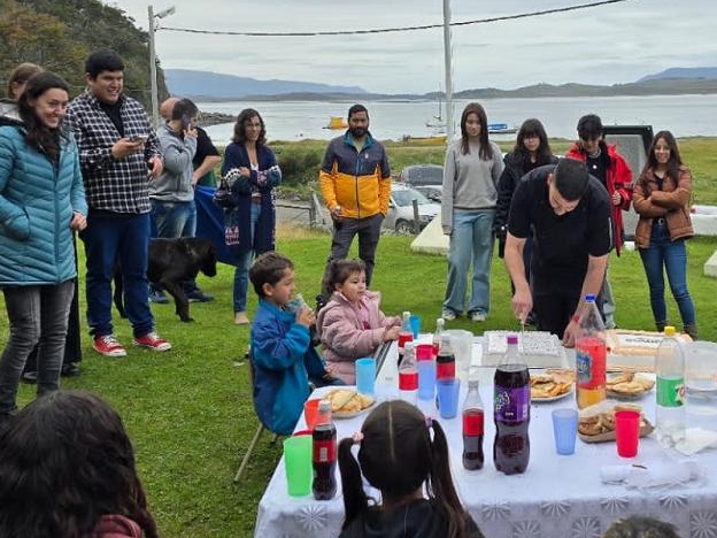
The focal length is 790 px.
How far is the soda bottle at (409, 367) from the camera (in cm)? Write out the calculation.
Edges: (408, 341), (408, 399)
Physical size ≈ 20.7 cm
Apparent size = 399 - 341 = 58 px
Distance from the camera = focal length * physical size / apparent size = 790 * 20.7 / 58 = 281.9 cm
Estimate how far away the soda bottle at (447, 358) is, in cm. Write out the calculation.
Edges: (446, 336), (446, 380)
Physical size ≈ 14.5 cm
Apparent size = 380 - 336 = 44 px
Distance from the camera = focal length * physical size / apparent size = 790 * 14.5 / 44 = 260.3 cm
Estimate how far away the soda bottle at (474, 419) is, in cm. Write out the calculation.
Edges: (473, 378), (473, 471)
Physical size ≈ 25.7 cm
Apparent size = 471 - 378 = 93 px
Distance from the camera = focal length * physical size / apparent size = 790 * 25.7 / 93 = 218.3 cm
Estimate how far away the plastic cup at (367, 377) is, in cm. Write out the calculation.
Edges: (368, 357), (368, 396)
Physical size ≈ 14.0 cm
Apparent size = 396 - 357 = 39 px
Distance from the camera = focal length * physical size / apparent size = 790 * 14.0 / 39 = 283.6 cm
